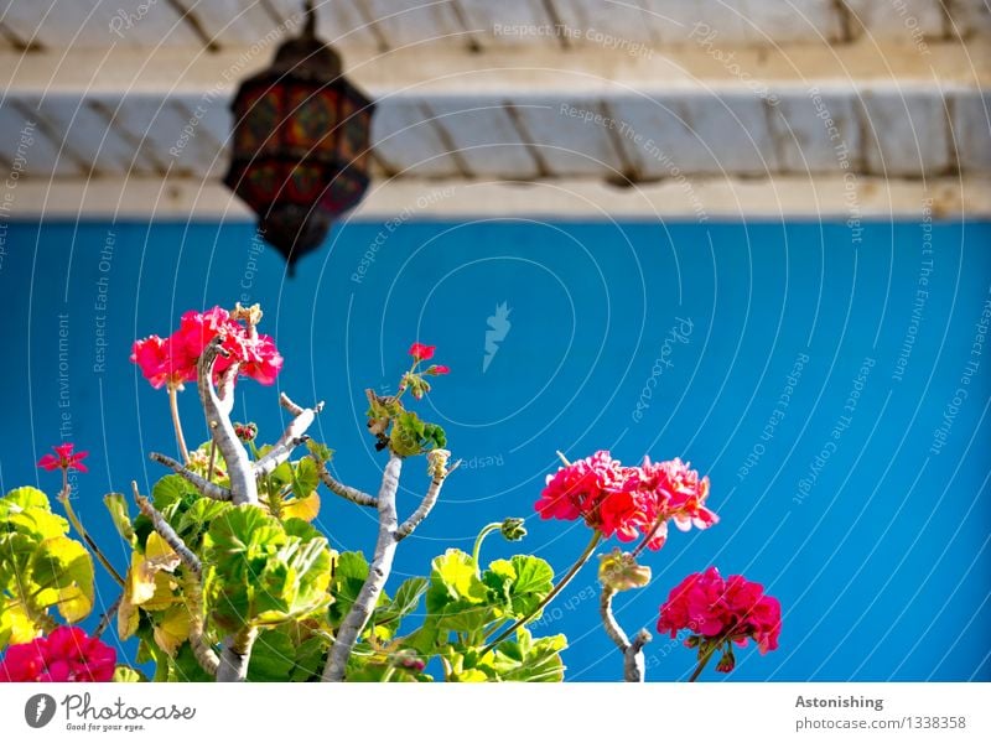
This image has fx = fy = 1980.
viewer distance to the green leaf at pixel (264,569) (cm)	105.7
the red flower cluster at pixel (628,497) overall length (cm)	10.0
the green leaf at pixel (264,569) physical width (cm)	6.8
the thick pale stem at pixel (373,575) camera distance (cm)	113.5
